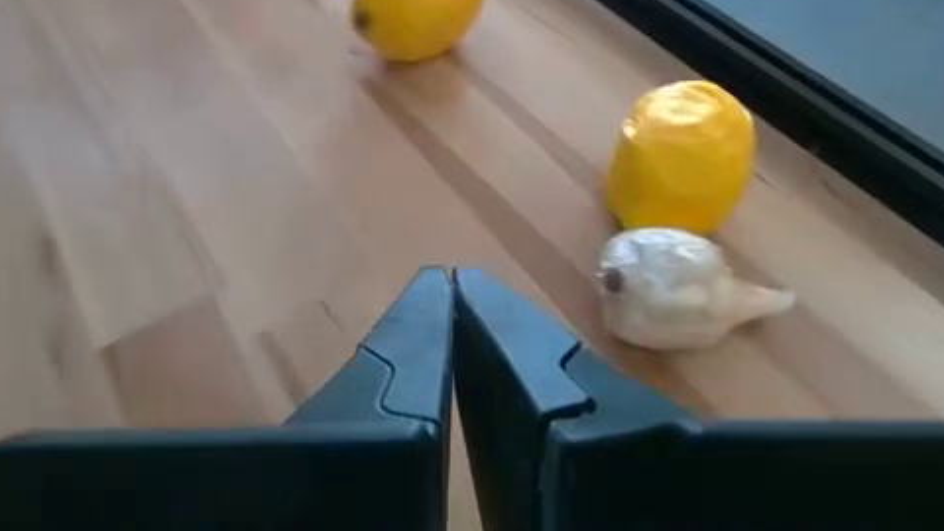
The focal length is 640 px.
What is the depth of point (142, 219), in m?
0.231
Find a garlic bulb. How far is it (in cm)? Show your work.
Location: (673, 294)
Edges: (696, 236), (696, 347)
Size in pixels = 347 - 236 = 111 px
True size: about 3.2 cm
Depth = focal length * true size / size in pixels = 640 * 3.2 / 111 = 18.5 cm
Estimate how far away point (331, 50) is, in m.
0.298
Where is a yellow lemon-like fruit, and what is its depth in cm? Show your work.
Location: (683, 166)
Edges: (617, 150), (752, 161)
Size in pixels = sqrt((752 - 617)^2 + (161 - 150)^2) = 135 px
True size: about 4.3 cm
Depth = focal length * true size / size in pixels = 640 * 4.3 / 135 = 20.4 cm
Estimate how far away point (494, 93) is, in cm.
28.3
